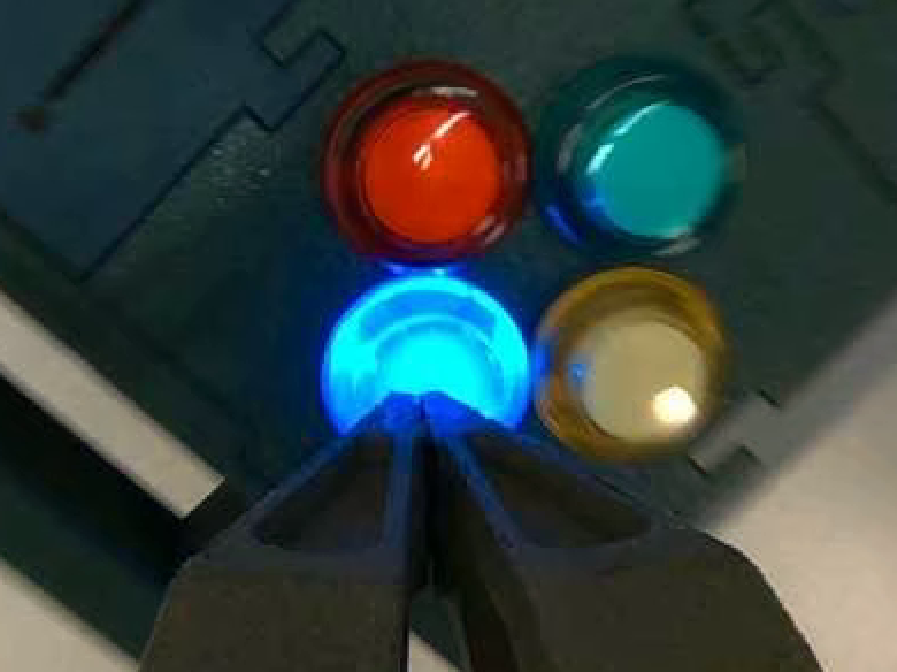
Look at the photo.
(1) Trimming the picture from its right side, which would disappear sooner: the red button seen at (426, 162) or the teal button seen at (640, 157)?
Solution: the teal button
(2) If the teal button seen at (640, 157) were pushed sideways until it fit snugly against the red button seen at (426, 162), which way would it travel in the photo, right or left?
Solution: left
(3) An instruction says 'move ___ from the blue button seen at (426, 357) to reach the yellow button seen at (631, 360)' in the camera's view. Which word would make it wrong, right or left?
Solution: left
